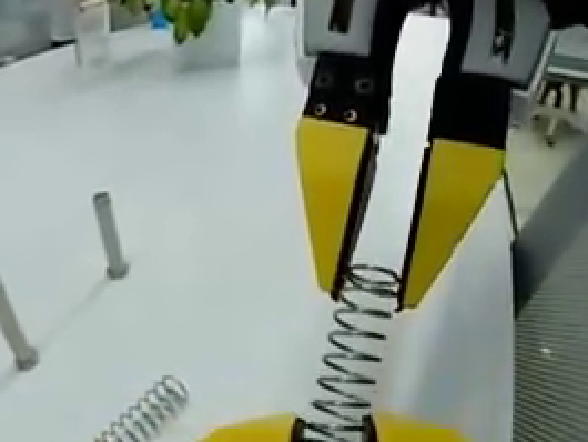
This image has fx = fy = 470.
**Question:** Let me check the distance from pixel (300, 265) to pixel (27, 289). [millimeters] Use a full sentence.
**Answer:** The straight-line distance between pixel (300, 265) and pixel (27, 289) is 192 millimetres.

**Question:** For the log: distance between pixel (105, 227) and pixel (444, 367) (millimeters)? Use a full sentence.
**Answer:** The actual distance between pixel (105, 227) and pixel (444, 367) is close to 218 millimetres.

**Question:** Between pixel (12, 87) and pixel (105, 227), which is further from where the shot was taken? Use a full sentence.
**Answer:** Of pixel (105, 227) and pixel (12, 87), the camera is farther from pixel (12, 87).

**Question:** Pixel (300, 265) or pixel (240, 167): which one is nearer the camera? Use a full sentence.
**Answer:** When pixel (300, 265) and pixel (240, 167) are compared by distance to the camera, the closer is pixel (300, 265).

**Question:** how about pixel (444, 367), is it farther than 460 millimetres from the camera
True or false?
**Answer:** False.

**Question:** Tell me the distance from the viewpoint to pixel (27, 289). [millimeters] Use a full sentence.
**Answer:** From the viewpoint of this photo, pixel (27, 289) is 287 millimetres away.

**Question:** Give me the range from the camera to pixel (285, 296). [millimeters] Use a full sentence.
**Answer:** The camera depth at pixel (285, 296) is 286 millimetres.

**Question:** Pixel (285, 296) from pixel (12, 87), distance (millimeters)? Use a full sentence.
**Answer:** The Euclidean distance from pixel (285, 296) to pixel (12, 87) measures 849 millimetres.

